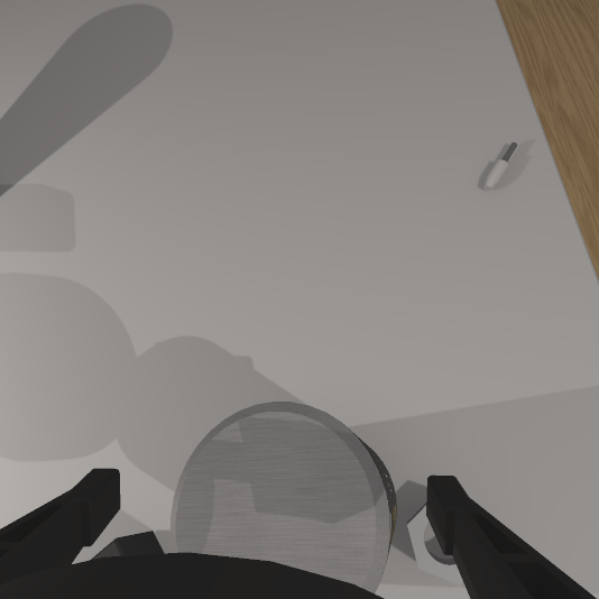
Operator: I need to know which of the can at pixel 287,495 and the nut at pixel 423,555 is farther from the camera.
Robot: The nut.
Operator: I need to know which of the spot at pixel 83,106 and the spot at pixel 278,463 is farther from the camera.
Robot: The spot at pixel 83,106.
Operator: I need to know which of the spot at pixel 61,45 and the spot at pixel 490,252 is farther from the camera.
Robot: The spot at pixel 61,45.
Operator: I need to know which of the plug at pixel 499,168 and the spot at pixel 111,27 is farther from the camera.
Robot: The spot at pixel 111,27.
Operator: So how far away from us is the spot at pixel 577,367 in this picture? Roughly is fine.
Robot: 237 mm.
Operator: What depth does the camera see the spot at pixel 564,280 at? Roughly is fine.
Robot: 256 mm.
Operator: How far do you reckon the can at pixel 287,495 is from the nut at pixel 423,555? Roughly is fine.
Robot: 106 mm.
